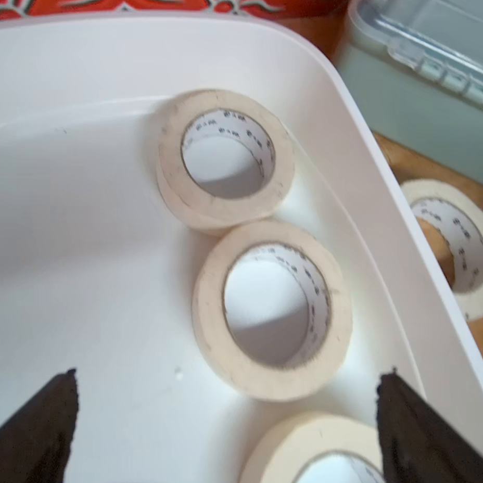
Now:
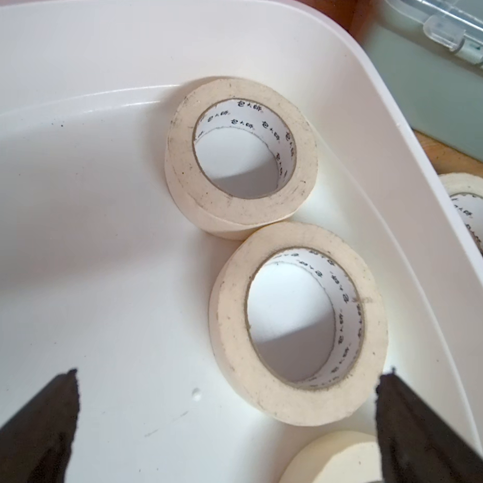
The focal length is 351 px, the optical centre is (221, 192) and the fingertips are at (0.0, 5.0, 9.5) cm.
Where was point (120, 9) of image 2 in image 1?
[119, 31]
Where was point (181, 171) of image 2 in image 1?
[169, 174]
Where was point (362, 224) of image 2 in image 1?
[333, 223]
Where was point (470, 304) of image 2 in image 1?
[424, 299]
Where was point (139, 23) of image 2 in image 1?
[135, 42]
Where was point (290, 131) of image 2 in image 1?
[270, 140]
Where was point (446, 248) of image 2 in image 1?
[404, 248]
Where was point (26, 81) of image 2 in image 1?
[34, 92]
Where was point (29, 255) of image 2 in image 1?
[32, 246]
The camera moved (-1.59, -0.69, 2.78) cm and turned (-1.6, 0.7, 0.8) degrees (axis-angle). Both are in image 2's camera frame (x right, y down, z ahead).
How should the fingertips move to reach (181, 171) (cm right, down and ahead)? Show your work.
In image 1: (169, 174)
Lens distortion: small
Without the rotation = (169, 174) rotated by (1.6, -0.7, -0.8) degrees = (164, 165)
Parallax in x = 164 - 181 = -17 px
Pixels from centre = 164 - 221 = -57 px
Depth = (focal length * move right - pixels from centre * move ahead) / parallax = (351 * (-1.59) - (-57) * 2.78) / (-17) = (-558.09 - (-158.46)) / (-17) = -399.63 / (-17) = 23.5 cm
Right of the camera = (x - centre x) * depth / focal length = (181 - 221) * 23.5 / 351 = -2.7 cm
Down from the camera = (y - centre y) * depth / focal length = (171 - 192) * 23.5 / 351 = -1.4 cm
Offset = (right, down, depth) - fingertips = (-2.7, -1.4, 23.5) - (0.0, 5.0, 9.5) = (-2.7, -6.4, 14.0) cm
If I closed now, would that point be between the fingertips? no
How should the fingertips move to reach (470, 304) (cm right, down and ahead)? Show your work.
In image 1: (424, 299)
Lens distortion: small
Without the rotation = (424, 299) rotated by (1.6, -0.7, -0.8) degrees = (418, 285)
Parallax in x = 418 - 470 = -52 px
Pixels from centre = 418 - 221 = 197 px
Depth = (focal length * move right - pixels from centre * move ahead) / parallax = (351 * (-1.59) - 197 * 2.78) / (-52) = (-558.09 - 547.66) / (-52) = -1105.75 / (-52) = 21.3 cm
Right of the camera ~ 15.2 cm
Down from the camera ~ 6.4 cm
Offset = (right, down, depth) - fingertips = (15.2, 6.4, 21.3) - (0.0, 5.0, 9.5) = (15.2, 1.4, 11.8) cm
If I closed now, would that point be between the fingertips? no
